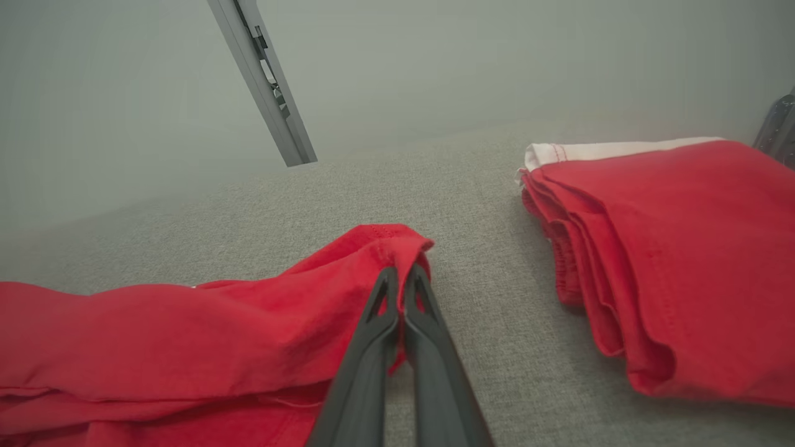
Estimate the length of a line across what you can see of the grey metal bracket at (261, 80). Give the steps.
True size ≈ 7.3 cm
Edges: (248, 87), (282, 71)
Apparent size = √((282 − 248)² + (87 − 71)²) = 38 px
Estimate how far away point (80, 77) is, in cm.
55.5
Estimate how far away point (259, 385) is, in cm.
12.6
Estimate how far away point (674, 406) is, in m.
0.11
